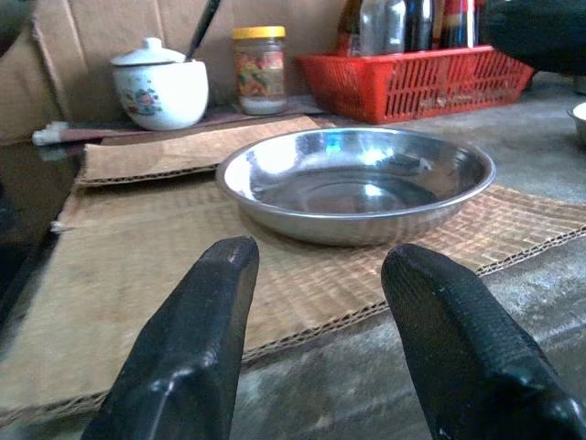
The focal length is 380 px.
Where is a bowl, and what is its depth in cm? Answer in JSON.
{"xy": [342, 187], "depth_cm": 26.6}
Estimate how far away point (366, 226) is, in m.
0.167
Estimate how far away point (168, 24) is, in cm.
53.0
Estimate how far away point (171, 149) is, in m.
0.369
